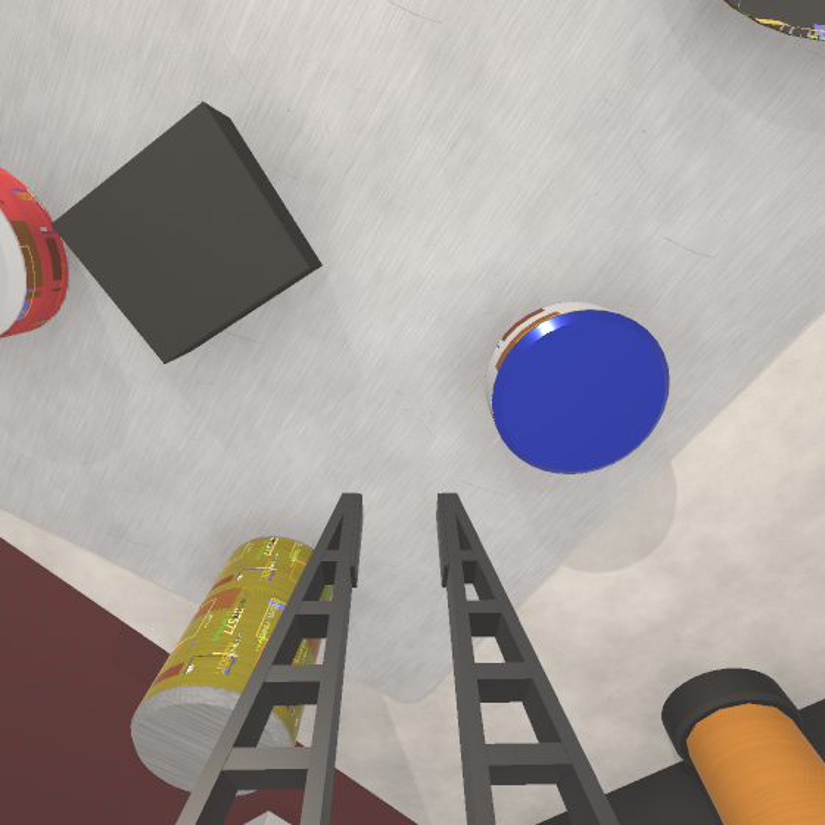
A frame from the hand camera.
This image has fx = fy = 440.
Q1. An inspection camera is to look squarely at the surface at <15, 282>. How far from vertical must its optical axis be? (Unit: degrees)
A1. 43 deg

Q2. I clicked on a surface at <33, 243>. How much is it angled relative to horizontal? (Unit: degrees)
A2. 90 deg

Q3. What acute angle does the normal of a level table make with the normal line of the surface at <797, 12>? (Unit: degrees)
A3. 24 deg

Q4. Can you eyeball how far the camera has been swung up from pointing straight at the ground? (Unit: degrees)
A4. 22 deg

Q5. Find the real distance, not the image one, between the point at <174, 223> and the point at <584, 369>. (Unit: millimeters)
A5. 195 mm

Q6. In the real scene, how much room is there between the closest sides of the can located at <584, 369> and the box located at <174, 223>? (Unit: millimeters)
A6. 99 mm

